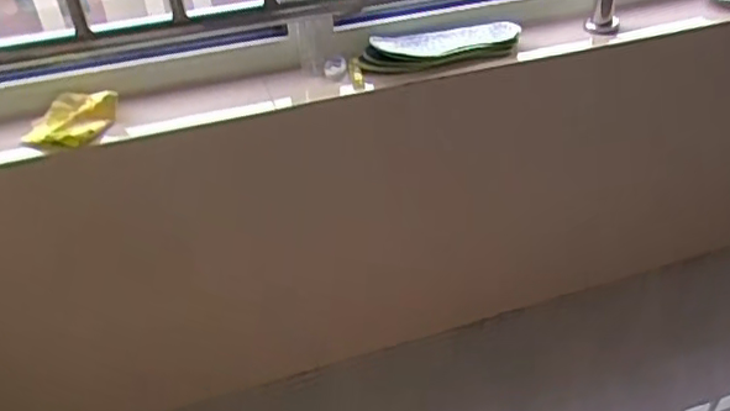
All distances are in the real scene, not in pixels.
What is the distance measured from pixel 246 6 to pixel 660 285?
3.541 feet

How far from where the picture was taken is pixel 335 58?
3.694ft

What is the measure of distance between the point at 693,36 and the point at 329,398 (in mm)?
980

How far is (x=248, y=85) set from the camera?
1.13 m

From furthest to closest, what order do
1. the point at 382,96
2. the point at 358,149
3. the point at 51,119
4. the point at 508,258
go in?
the point at 508,258 → the point at 358,149 → the point at 382,96 → the point at 51,119

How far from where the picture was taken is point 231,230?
1.38 m

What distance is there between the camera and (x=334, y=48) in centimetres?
113.3

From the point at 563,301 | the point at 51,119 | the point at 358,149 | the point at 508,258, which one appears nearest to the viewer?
the point at 51,119

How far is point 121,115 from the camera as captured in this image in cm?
106.8

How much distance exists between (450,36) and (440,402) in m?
0.84

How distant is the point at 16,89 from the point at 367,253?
32.14 inches

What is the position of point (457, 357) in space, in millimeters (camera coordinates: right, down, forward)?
(193, 317, 1499)

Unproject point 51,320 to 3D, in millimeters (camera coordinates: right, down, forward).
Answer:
(-537, 197, 1273)

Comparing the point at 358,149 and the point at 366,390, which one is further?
the point at 366,390

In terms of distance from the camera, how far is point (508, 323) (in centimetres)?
148.1

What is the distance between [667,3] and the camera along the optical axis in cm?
128.1

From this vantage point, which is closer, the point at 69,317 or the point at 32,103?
the point at 32,103

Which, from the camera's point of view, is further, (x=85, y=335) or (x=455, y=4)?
(x=85, y=335)

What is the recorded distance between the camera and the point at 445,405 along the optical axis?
5.285 feet

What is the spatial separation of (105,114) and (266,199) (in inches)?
14.34

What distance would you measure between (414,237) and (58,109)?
0.82m

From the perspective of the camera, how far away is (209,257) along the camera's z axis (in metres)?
1.44

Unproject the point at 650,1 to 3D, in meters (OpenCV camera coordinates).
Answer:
(0.512, -0.366, 1.272)
